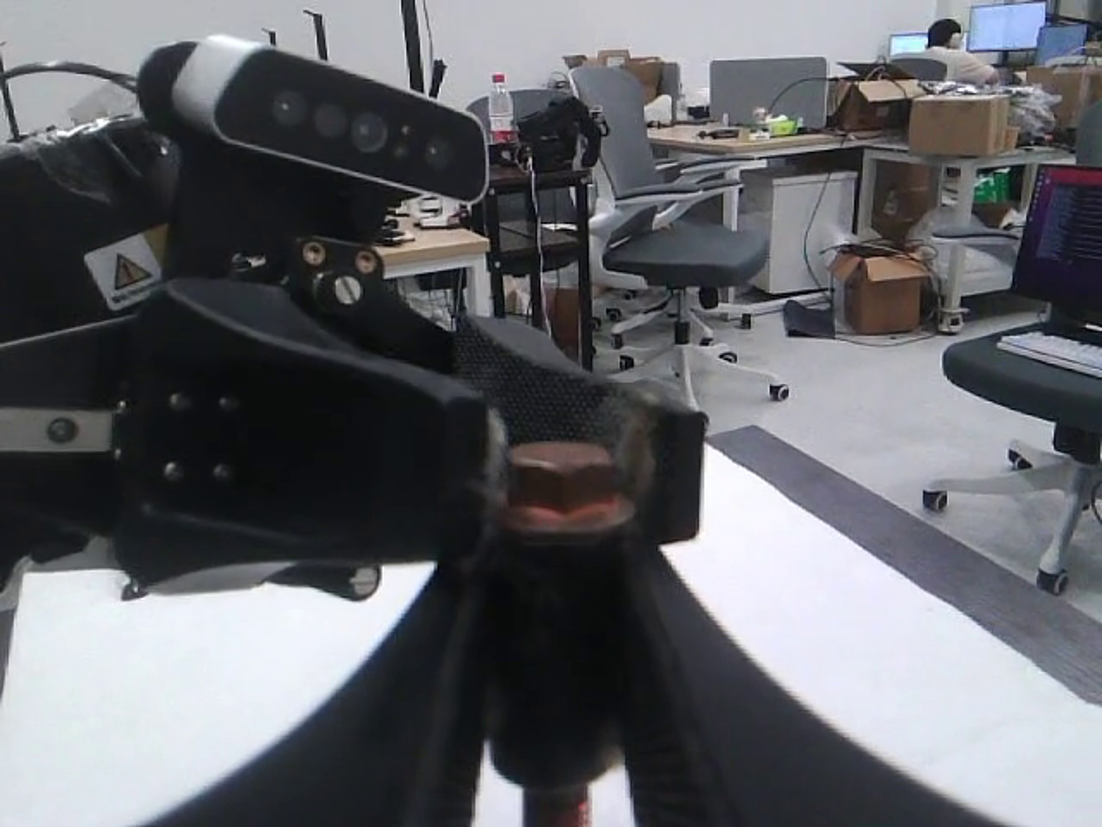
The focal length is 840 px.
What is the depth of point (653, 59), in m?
4.036
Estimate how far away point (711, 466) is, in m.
0.799
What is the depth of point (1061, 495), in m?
2.192
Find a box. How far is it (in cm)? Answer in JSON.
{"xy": [882, 285], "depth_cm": 335.0}
